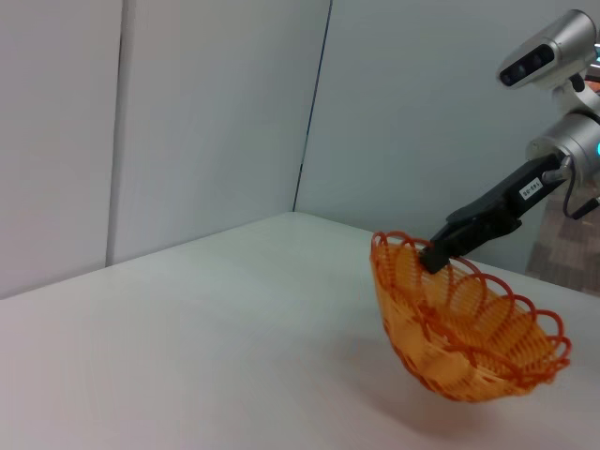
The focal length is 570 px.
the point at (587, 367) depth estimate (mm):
529
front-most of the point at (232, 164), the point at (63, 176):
point at (63, 176)
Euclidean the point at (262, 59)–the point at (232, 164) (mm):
133
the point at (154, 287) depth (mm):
535
